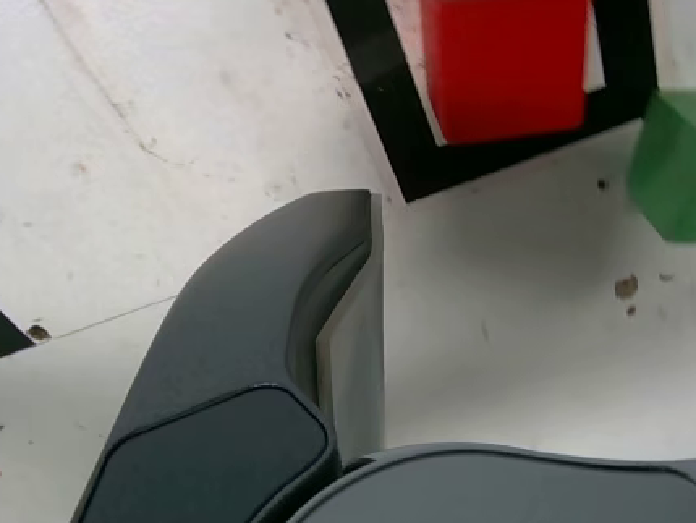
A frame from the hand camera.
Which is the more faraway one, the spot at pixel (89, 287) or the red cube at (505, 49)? spot at pixel (89, 287)
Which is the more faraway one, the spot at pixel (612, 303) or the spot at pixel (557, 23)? spot at pixel (612, 303)
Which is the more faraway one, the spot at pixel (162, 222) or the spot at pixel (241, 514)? spot at pixel (162, 222)
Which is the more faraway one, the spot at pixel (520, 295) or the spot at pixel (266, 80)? spot at pixel (520, 295)
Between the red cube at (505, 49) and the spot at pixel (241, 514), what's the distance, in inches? 5.7
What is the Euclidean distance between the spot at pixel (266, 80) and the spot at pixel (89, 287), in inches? 4.5
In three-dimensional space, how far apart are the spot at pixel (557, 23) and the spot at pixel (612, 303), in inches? 5.9
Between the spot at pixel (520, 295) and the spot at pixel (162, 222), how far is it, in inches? 5.9
